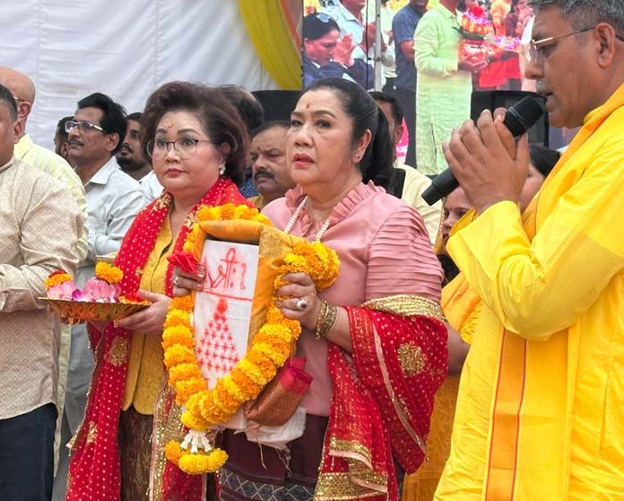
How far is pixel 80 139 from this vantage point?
5657 mm

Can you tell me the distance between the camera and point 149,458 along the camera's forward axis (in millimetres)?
3641

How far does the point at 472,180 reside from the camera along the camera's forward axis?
2.07m

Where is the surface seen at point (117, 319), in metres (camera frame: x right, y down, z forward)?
(-0.55, 0.19, 3.45)

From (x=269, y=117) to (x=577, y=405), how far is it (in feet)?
20.0

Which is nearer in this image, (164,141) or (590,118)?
(590,118)

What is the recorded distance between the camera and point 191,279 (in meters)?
3.14

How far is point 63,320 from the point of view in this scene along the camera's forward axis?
3.48m

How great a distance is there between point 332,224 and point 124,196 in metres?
2.39

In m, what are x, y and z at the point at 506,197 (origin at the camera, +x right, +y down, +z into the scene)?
(0.33, -0.09, 2.05)

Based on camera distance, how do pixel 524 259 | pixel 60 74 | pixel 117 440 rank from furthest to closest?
pixel 60 74 > pixel 117 440 > pixel 524 259

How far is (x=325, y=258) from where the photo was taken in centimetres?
289

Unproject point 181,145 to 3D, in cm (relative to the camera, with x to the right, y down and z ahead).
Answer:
(-39, -31, 368)

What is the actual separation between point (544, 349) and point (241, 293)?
3.79ft

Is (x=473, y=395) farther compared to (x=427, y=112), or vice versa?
(x=427, y=112)

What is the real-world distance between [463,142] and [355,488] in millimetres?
1152

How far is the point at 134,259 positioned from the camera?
374 centimetres

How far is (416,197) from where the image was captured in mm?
5222

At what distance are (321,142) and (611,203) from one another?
134cm

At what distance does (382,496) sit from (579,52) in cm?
136

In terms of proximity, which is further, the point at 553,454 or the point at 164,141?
the point at 164,141

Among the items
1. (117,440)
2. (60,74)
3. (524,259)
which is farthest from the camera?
(60,74)

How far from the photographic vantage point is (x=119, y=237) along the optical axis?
17.2 feet
